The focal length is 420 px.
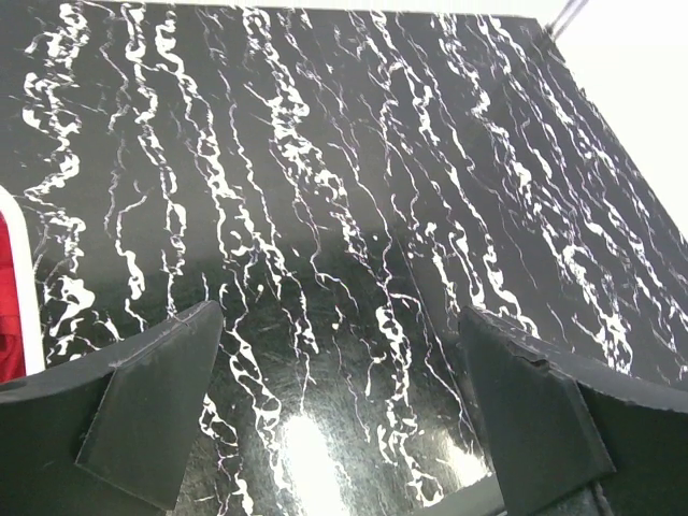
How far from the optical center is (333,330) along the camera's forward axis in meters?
0.45

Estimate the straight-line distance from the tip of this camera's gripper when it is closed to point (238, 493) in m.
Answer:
0.30

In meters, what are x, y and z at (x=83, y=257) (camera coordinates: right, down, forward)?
(-0.260, -0.005, 0.411)

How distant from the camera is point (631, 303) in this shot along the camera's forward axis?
59.1 centimetres

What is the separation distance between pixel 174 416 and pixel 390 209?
457mm

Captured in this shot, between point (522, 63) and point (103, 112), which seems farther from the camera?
point (522, 63)

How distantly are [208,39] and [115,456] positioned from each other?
2.034ft

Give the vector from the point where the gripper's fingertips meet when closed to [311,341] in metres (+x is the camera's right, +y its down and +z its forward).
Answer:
(-0.034, 0.064, 0.291)

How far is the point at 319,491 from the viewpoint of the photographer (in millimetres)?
385

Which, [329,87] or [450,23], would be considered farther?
[450,23]

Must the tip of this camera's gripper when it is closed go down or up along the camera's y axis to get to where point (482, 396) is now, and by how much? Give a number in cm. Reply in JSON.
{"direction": "down", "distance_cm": 2.2}

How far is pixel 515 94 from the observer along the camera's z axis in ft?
2.36

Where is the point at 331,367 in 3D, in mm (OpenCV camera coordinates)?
(-14, 109, 435)

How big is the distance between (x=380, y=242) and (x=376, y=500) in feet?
0.91

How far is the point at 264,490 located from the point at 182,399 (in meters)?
0.31

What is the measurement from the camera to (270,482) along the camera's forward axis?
377mm

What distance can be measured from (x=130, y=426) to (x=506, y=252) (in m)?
0.55

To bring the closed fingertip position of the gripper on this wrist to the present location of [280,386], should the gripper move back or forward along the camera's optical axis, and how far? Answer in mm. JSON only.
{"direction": "forward", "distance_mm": 264}

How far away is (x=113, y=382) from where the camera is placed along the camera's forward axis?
8.1 centimetres

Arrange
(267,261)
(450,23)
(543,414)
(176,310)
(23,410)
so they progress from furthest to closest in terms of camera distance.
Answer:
(450,23) → (267,261) → (176,310) → (543,414) → (23,410)

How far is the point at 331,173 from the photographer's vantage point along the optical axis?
538mm

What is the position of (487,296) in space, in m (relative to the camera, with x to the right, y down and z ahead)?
(0.179, 0.043, 0.527)

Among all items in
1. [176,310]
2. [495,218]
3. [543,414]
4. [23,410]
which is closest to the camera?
[23,410]

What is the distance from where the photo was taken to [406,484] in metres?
0.41

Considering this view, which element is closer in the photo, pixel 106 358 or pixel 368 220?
pixel 106 358

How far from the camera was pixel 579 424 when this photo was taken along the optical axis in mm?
76

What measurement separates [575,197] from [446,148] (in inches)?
8.83
